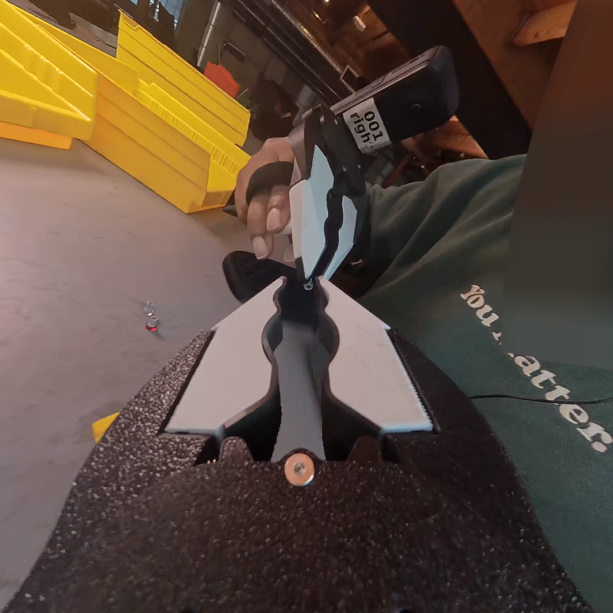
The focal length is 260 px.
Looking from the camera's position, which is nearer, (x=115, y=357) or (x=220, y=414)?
(x=220, y=414)

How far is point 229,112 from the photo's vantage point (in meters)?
0.619

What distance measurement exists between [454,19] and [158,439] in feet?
15.434

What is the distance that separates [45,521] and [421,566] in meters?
0.160

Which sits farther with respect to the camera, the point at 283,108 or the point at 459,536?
the point at 283,108

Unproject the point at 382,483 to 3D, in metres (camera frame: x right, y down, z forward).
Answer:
(0.015, 0.034, 0.050)

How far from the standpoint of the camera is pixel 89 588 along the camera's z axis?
3.8 centimetres

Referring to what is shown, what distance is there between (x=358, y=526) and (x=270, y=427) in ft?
0.119

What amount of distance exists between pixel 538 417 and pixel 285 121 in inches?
224.46

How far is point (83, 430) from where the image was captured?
0.468 ft

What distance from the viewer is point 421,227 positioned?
0.339 metres

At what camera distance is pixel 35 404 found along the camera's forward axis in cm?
13.9

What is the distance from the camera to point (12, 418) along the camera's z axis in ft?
0.426

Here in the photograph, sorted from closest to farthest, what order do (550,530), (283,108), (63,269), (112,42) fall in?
(550,530) < (63,269) < (112,42) < (283,108)

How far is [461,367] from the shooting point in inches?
8.19

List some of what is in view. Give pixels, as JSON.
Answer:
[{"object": "pin", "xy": [308, 285]}, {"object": "yellow beam", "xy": [102, 427]}]

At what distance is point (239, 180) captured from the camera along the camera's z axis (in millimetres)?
236

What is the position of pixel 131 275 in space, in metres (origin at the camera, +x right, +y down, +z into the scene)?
(-0.168, -0.030, 0.248)
